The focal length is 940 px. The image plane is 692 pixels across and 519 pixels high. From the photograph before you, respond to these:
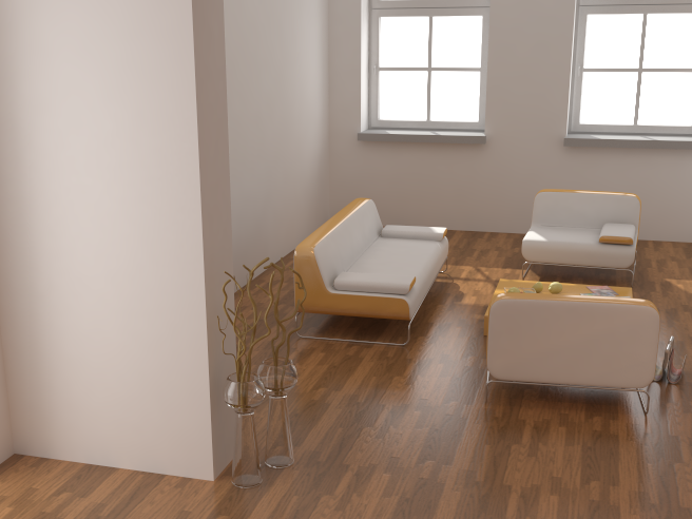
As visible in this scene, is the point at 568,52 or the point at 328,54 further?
the point at 328,54

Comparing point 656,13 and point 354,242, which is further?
point 656,13

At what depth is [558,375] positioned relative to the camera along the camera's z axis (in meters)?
5.27

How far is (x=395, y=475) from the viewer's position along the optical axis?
180 inches

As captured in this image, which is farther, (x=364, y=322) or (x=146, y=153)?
(x=364, y=322)

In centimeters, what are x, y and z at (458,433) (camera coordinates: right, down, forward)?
(61, 94, 504)

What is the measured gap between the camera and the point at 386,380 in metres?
5.79

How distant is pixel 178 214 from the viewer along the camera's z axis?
13.8 ft

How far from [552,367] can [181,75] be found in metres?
2.63

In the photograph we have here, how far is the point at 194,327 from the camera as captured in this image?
431cm

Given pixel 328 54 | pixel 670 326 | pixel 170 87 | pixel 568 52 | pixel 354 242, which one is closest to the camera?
pixel 170 87

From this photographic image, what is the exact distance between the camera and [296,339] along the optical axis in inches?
258

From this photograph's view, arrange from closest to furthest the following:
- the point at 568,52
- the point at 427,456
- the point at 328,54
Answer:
1. the point at 427,456
2. the point at 568,52
3. the point at 328,54

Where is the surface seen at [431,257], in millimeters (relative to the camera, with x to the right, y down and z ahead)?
(677, -10, 7422)

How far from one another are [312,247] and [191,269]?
2264 millimetres

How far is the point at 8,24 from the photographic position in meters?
4.19

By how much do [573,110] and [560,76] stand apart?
1.63 ft

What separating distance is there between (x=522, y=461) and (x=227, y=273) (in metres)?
1.82

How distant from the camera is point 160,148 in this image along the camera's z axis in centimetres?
414

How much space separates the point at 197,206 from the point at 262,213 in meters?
4.06

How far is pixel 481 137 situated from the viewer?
9.61 m

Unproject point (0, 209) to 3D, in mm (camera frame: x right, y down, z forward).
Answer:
(-1652, -240, 4434)

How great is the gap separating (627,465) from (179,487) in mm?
2213
